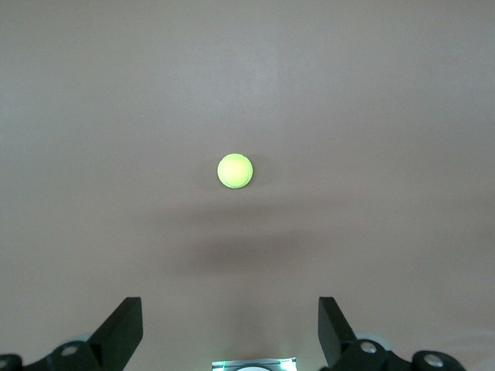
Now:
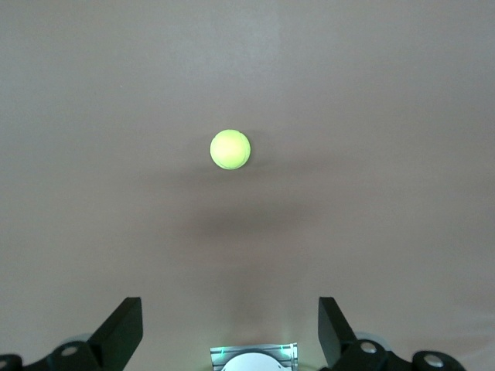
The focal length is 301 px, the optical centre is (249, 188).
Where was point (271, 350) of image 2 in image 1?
[271, 365]
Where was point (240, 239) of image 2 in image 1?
[243, 254]
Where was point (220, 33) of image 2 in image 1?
[228, 73]
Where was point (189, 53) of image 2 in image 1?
[201, 89]
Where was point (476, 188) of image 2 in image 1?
[455, 208]
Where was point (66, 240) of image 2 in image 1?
[83, 253]
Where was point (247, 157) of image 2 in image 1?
[249, 177]
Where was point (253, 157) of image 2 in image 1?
[255, 177]
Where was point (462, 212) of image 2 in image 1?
[445, 230]
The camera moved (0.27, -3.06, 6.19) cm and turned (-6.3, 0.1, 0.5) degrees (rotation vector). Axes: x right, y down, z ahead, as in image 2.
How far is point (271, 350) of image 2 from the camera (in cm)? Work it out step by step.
Match in image 1: (271, 365)
Lens distortion: small
Without the rotation = (271, 365) rotated by (6.3, -0.1, -0.5) degrees = (271, 323)
Parallax in y = 323 - 350 = -27 px
Pixels from centre = 323 - 188 = 135 px
Depth = (focal length × move down - pixels from centre × move ahead) / parallax = (301 × (-3.06) - 135 × 6.19) / (-27) = (-921.06 - 835.65) / (-27) = -1756.71 / (-27) = 65.1 cm
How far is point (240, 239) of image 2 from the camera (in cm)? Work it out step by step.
Match in image 1: (243, 254)
Lens distortion: small
Without the rotation = (243, 254) rotated by (6.3, -0.1, -0.5) degrees = (243, 220)
Parallax in y = 220 - 239 = -19 px
Pixels from centre = 220 - 188 = 32 px
Depth = (focal length × move down - pixels from centre × move ahead) / parallax = (301 × (-3.06) - 32 × 6.19) / (-19) = (-921.06 - 198.08) / (-19) = -1119.14 / (-19) = 58.9 cm
